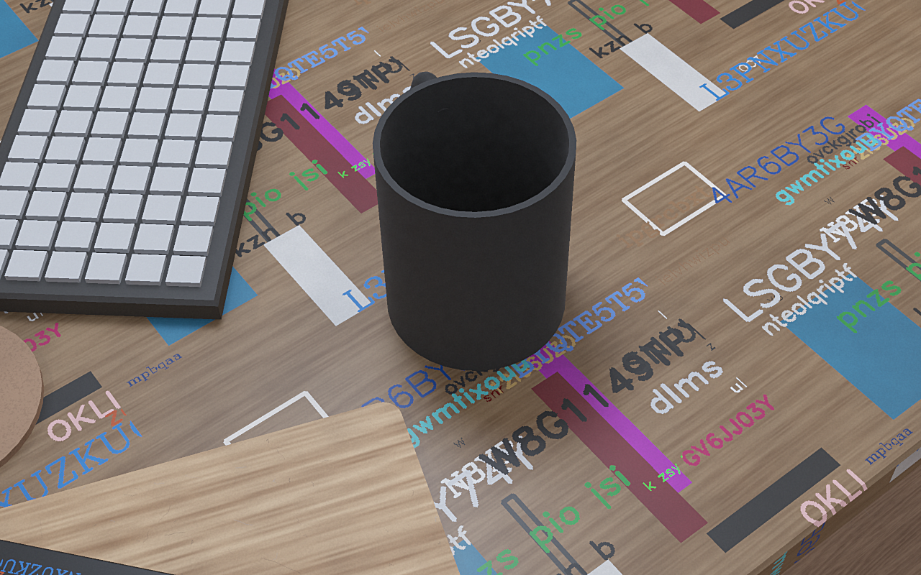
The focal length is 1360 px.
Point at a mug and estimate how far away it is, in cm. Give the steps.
Position in the image: (481, 259)
Opposite edges: (471, 370), (475, 73)
Size in the image = √((475 − 471)² + (370 − 73)²) = 297 px
Physical size ≈ 13.3 cm
Depth = focal length × physical size / size in the image = 1360 × 13.3 / 297 = 60.9 cm
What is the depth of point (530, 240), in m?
0.558
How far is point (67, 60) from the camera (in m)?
0.733
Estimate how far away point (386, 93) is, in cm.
73.4
